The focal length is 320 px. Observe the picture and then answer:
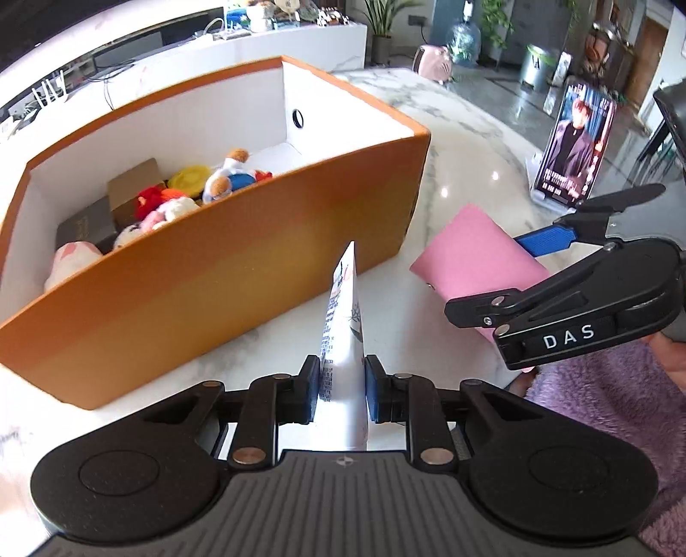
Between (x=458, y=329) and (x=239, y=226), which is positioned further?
(x=458, y=329)

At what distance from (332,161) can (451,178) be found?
235mm

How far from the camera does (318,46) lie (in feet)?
4.581

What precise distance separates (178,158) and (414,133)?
248 millimetres

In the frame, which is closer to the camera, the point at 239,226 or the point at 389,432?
the point at 239,226

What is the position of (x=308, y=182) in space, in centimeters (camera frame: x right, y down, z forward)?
(-1.8, -5.3, 15.5)

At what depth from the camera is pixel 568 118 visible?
0.843 ft

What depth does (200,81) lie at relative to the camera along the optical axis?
240mm

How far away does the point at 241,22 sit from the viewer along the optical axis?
1.223 meters

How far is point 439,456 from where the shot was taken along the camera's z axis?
0.197 feet

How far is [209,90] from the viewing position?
0.831ft

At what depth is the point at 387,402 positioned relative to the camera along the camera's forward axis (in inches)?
3.98

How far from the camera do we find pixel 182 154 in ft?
0.951

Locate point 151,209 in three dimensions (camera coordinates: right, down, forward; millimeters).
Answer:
(-160, -65, 227)

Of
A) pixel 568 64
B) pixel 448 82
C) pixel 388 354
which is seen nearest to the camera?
pixel 388 354

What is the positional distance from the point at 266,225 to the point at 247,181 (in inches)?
3.76

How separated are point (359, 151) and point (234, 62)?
1.619 m
